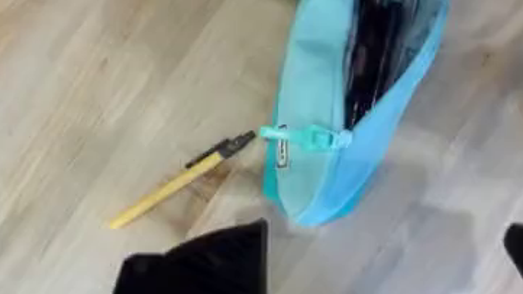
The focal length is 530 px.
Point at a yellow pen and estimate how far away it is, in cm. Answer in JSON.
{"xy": [229, 147], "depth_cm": 44.0}
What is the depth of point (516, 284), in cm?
42.8
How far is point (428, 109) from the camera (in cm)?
43.9
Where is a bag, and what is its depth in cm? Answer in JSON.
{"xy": [364, 38], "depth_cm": 40.4}
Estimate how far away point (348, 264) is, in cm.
43.8
